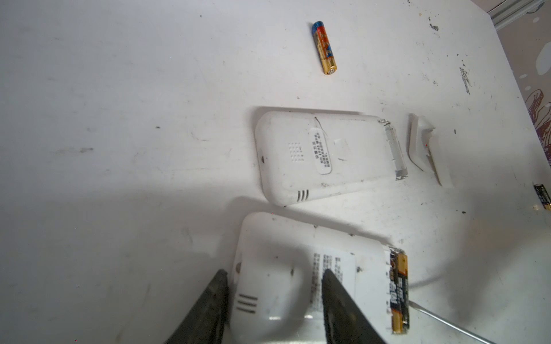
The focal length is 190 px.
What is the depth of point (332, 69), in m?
0.161
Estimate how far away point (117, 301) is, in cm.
8.0
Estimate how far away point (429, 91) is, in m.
0.244
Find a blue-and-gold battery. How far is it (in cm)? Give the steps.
Pixel: (318, 27)
Edges: (316, 22), (331, 73)
Size in the image = sqrt((331 - 316)**2 + (73 - 22)**2) = 53 px
Real size ~ 4.4 cm
Depth = focal length * real size / size in the image = 190 * 4.4 / 53 = 15.8 cm
